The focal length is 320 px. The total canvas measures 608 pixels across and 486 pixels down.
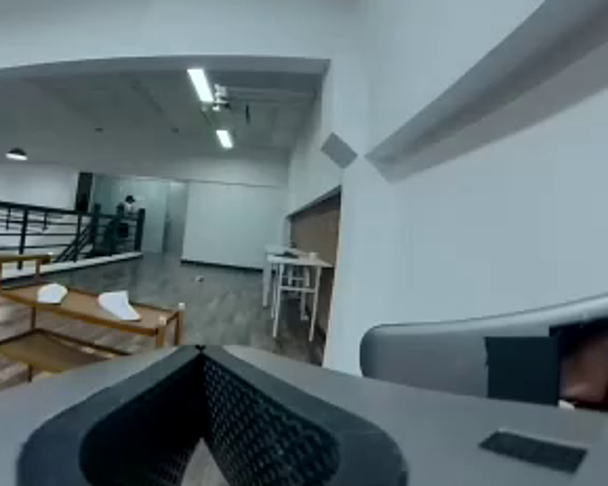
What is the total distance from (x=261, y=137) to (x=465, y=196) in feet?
18.020

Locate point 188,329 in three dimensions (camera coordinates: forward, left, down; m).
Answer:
(2.883, 1.047, 0.847)

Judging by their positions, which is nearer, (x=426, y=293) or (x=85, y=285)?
(x=426, y=293)

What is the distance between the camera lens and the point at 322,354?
9.244 ft

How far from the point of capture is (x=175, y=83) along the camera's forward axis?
14.379ft

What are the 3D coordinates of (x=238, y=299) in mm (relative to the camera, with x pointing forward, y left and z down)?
(4431, 874, 806)

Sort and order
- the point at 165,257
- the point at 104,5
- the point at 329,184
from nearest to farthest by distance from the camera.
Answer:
the point at 104,5 < the point at 329,184 < the point at 165,257

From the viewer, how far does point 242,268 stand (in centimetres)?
667.6

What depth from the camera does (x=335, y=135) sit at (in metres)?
1.842

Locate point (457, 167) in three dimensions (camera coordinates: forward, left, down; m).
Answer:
(1.273, -0.617, -0.279)

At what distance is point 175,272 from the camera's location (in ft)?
19.222

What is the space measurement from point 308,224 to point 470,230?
3.696 metres

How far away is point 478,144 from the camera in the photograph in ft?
3.736

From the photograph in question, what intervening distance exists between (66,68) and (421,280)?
8.970 feet

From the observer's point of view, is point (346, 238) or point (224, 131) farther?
point (224, 131)

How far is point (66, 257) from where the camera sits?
4.434m

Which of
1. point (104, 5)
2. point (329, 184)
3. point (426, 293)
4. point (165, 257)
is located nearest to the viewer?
point (426, 293)

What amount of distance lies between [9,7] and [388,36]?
3.110m

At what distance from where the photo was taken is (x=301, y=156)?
500.0 centimetres

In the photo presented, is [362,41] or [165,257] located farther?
[165,257]

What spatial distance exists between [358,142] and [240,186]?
5.019 meters

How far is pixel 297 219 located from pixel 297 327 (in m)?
2.627

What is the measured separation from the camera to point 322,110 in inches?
84.30
